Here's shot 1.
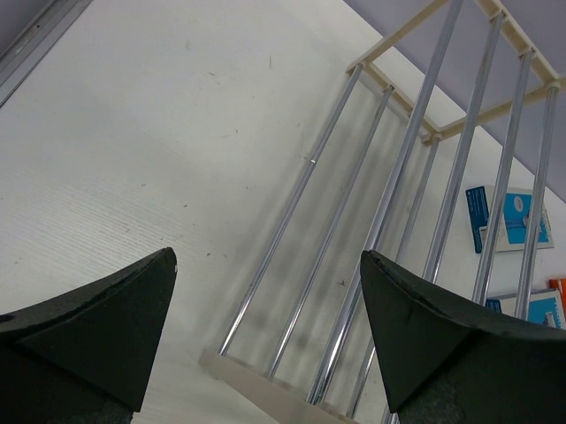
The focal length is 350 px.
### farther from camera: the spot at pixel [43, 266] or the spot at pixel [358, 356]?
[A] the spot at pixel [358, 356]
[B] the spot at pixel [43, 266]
[A] the spot at pixel [358, 356]

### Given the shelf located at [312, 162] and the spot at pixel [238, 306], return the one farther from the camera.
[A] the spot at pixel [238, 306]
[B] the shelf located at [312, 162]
[B] the shelf located at [312, 162]

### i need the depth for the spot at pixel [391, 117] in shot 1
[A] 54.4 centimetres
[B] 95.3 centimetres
[A] 54.4 centimetres

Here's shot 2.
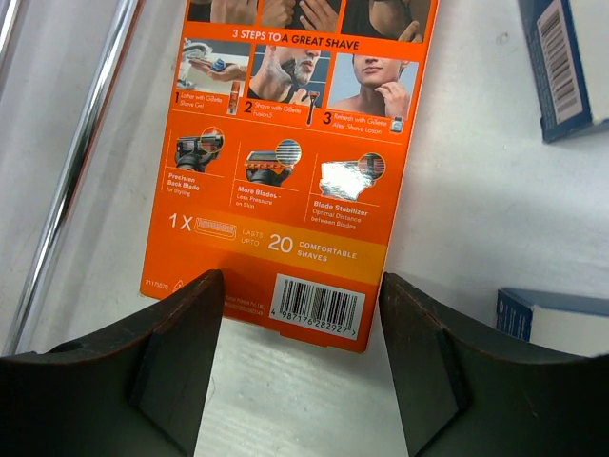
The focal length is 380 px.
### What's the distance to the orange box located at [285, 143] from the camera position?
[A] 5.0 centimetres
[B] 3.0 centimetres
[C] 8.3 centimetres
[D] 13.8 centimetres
[D] 13.8 centimetres

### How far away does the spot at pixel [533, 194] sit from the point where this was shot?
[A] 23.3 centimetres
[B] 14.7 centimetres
[B] 14.7 centimetres

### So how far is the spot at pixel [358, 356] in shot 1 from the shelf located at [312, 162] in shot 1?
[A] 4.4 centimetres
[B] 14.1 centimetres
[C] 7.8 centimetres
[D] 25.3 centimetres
[D] 25.3 centimetres

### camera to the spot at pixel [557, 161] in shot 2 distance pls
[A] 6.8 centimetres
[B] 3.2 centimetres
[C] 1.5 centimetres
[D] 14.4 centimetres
[D] 14.4 centimetres

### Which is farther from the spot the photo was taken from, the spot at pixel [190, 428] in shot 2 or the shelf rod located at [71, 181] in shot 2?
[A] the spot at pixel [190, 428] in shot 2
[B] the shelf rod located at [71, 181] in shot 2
[B] the shelf rod located at [71, 181] in shot 2

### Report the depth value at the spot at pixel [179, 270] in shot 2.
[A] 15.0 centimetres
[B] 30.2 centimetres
[A] 15.0 centimetres

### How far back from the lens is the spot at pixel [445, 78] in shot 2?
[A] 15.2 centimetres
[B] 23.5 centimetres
[A] 15.2 centimetres

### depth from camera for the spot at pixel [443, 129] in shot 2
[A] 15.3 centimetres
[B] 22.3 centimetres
[A] 15.3 centimetres

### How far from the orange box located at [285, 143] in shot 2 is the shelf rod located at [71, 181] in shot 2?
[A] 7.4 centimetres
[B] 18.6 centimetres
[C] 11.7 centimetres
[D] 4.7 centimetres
[C] 11.7 centimetres

